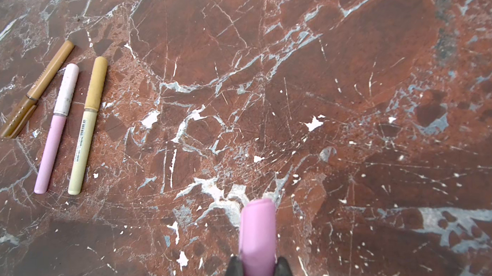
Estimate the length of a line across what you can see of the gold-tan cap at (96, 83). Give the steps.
Real span ≈ 5.7 cm
Edge pixels: (91, 108), (102, 56)
Span in the image = sqrt((102 - 91)^2 + (108 - 56)^2) = 53 px
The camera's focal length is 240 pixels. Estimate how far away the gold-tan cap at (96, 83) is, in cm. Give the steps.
Depth = focal length * real span / span in the image = 240 * 5.7 / 53 = 25.8 cm
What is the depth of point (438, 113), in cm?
15.5
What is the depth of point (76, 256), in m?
0.224
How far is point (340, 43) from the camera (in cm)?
18.9
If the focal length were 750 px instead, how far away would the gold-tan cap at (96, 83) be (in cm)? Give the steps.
Depth = focal length * real span / span in the image = 750 * 5.7 / 53 = 80.7 cm
